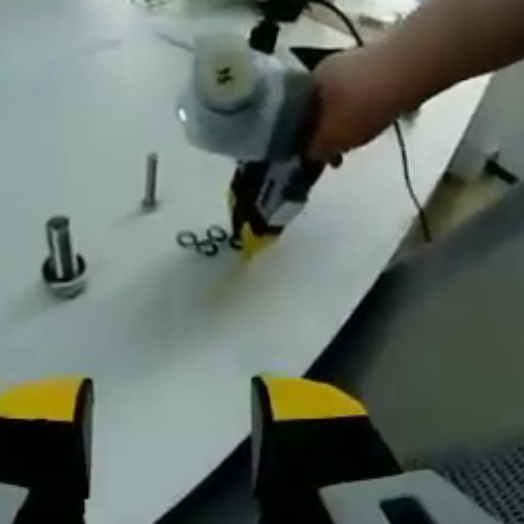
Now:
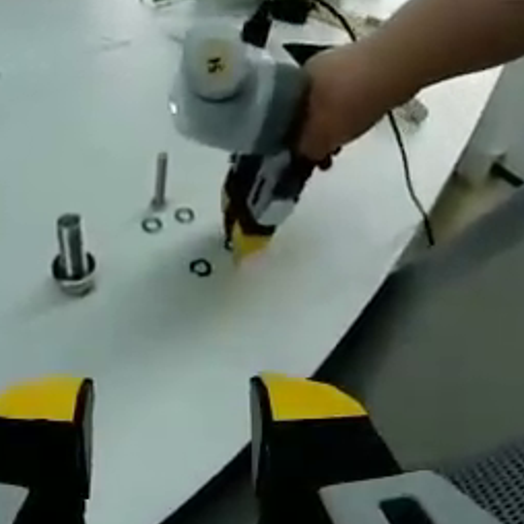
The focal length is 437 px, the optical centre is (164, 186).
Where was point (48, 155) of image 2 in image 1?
[41, 156]
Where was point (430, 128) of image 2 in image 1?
[426, 125]
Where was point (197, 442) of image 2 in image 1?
[192, 441]
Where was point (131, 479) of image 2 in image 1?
[127, 478]
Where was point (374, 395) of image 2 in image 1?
[369, 392]
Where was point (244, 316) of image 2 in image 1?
[238, 314]
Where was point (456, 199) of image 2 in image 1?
[450, 195]
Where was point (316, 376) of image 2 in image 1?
[311, 373]
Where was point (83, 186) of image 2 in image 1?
[75, 185]
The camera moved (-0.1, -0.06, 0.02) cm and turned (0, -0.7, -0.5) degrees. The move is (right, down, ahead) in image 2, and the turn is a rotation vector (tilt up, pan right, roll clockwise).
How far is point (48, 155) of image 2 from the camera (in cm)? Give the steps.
Same point in image 1: (41, 156)
Lens distortion: small
With the camera's turn undone = (41, 156) rotated by (0, 0.7, 0.5) degrees = (47, 155)
Parallax in x = 47 - 48 = -1 px, too small to triangulate
Estimated depth ≈ 46.8 cm
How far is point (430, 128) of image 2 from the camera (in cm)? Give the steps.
Same point in image 1: (426, 125)
Lens distortion: too large to triangulate
Estimated depth ≈ 60.7 cm
